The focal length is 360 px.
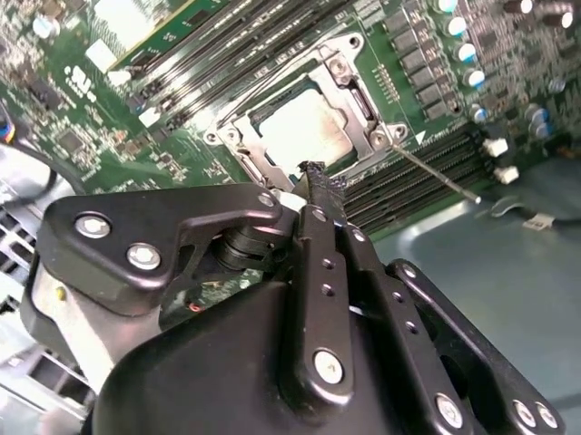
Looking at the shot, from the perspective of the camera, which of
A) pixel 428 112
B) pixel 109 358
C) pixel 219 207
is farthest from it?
pixel 428 112

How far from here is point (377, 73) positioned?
0.190 metres

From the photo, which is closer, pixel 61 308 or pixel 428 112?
pixel 61 308

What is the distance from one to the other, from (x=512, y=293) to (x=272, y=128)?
0.480ft

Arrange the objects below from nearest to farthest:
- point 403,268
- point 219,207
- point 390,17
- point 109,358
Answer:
point 109,358 → point 219,207 → point 403,268 → point 390,17

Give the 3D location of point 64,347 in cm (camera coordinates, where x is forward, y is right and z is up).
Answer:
(7.9, -5.0, -2.9)

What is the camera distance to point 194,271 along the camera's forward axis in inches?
3.92

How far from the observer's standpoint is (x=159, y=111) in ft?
0.623

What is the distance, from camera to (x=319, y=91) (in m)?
0.189

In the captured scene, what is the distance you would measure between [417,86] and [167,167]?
0.496 ft

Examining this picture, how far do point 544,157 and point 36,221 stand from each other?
341 millimetres

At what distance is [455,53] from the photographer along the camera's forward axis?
181 mm

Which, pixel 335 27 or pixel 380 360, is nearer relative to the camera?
pixel 380 360

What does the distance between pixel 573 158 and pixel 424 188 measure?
81 mm

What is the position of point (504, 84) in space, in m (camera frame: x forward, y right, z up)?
(0.192, 0.116, 0.071)

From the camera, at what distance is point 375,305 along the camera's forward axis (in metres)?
0.090

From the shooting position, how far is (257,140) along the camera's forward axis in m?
0.204

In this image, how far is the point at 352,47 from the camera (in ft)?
0.602

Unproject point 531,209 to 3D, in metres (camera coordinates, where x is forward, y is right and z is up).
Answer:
(0.195, 0.133, 0.003)

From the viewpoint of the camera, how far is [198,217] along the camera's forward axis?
0.089m

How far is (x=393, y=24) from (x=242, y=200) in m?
0.128

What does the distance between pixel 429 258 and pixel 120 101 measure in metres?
0.201

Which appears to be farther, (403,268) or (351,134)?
(351,134)
